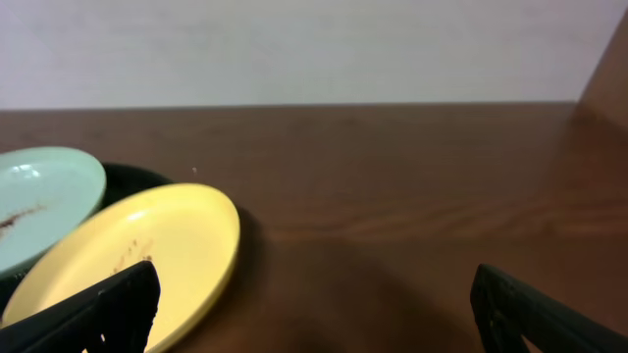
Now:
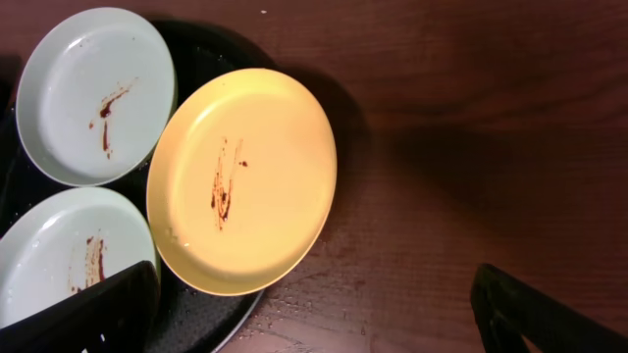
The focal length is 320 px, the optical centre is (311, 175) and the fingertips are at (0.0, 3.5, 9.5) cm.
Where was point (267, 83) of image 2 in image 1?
[190, 196]
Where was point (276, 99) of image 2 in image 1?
[194, 209]
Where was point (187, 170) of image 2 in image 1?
[83, 268]
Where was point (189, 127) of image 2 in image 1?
[101, 232]
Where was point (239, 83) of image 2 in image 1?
[164, 197]
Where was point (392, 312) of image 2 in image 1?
out of view
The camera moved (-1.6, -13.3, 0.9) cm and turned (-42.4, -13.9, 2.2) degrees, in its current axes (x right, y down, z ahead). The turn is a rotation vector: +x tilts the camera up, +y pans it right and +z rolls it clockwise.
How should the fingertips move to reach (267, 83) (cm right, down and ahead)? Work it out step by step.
Same point in image 1: (190, 196)
Lens distortion: small
With the camera's turn undone = (190, 196) rotated by (42.4, 13.9, -2.2) degrees = (252, -69)
Disparity in y = -69 - 83 = -152 px
Pixels from centre = -69 - 175 = -244 px
Depth = (focal length * move down - pixels from centre * move ahead) / disparity = (320 * (-13.3) - (-244) * 0.9) / (-152) = (-4256 - (-219.6)) / (-152) = -4036.4 / (-152) = 26.6 cm
Right of the camera = (x - centre x) * depth / focal length = (267 - 311) * 26.6 / 320 = -3.7 cm
Down from the camera = (y - centre y) * depth / focal length = (83 - 175) * 26.6 / 320 = -7.6 cm
From the fingertips = (right, down, depth) - fingertips = (-3.7, -7.6, 26.6) - (0.0, 3.5, 9.5) = (-3.7, -11.1, 17.1) cm
Between the fingers? no
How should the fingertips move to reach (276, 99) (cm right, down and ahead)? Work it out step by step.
Same point in image 1: (194, 209)
Lens distortion: small
With the camera's turn undone = (194, 209) rotated by (42.4, 13.9, -2.2) degrees = (260, -51)
Disparity in y = -51 - 99 = -150 px
Pixels from centre = -51 - 175 = -226 px
Depth = (focal length * move down - pixels from centre * move ahead) / disparity = (320 * (-13.3) - (-226) * 0.9) / (-150) = (-4256 - (-203.4)) / (-150) = -4052.6 / (-150) = 27.0 cm
Right of the camera = (x - centre x) * depth / focal length = (276 - 311) * 27.0 / 320 = -3.0 cm
Down from the camera = (y - centre y) * depth / focal length = (99 - 175) * 27.0 / 320 = -6.4 cm
From the fingertips = (right, down, depth) - fingertips = (-3.0, -6.4, 27.0) - (0.0, 3.5, 9.5) = (-3.0, -9.9, 17.5) cm
Between the fingers? no
